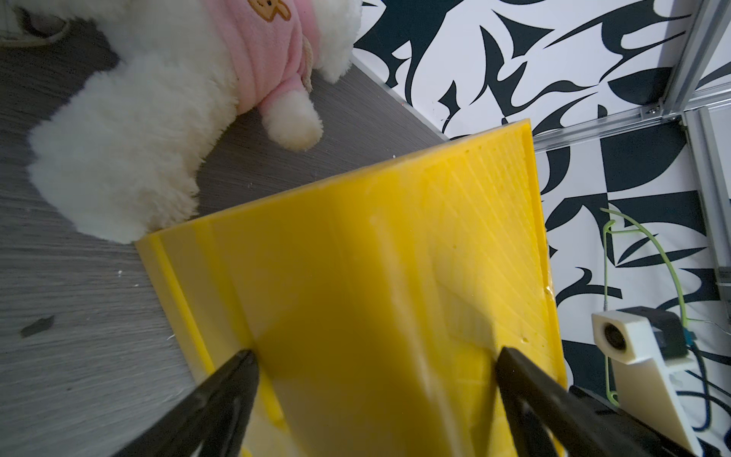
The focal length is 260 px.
**Is the camera more than 50 millimetres away from the spot at pixel x=271, y=402?
[A] Yes
[B] No**
[A]

**Let me know the depth of the spot at pixel x=568, y=293.
[A] 383 millimetres
[B] 637 millimetres**
[B]

**How far back is the spot at pixel x=592, y=90 relative to the spot at pixel x=223, y=115, as seen by the camera?
[A] 244 millimetres
[B] 353 millimetres**
[B]

